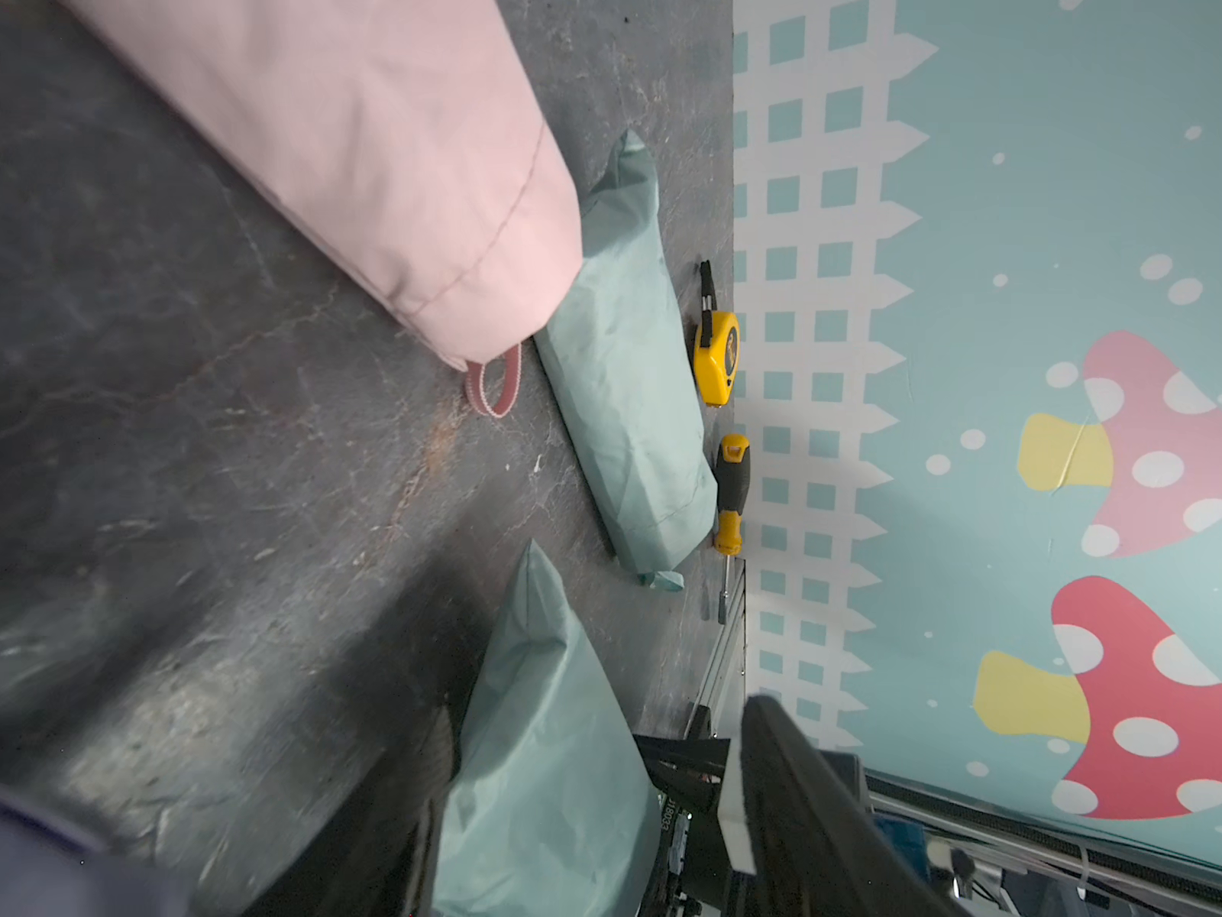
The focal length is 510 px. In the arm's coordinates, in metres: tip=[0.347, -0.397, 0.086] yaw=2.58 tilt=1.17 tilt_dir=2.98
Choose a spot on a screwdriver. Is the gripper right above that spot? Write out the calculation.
Screwdriver: at (733, 456)
Spot straight below the gripper: (333, 655)
Offset right in the image ≈ 0.389 m
Offset up in the image ≈ 0.004 m
Image right, in the arm's axes = (cos(yaw), sin(yaw)) = (cos(2.58), sin(2.58)) = (-0.846, 0.533)
Image up, in the arm's axes = (-sin(yaw), cos(yaw)) = (-0.533, -0.846)
Move = offset right × image right + offset up × image up = 0.389 × (-0.846, 0.533) + 0.004 × (-0.533, -0.846) = (-0.331, 0.204) m
Target = tip + move = (0.347, -0.397) + (-0.331, 0.204) = (0.016, -0.193) m
Distance to move = √((-0.331)² + 0.204²) = 0.389 m
Lined up (within 0.02 m)? 0.389 ≥ 0.02, so no
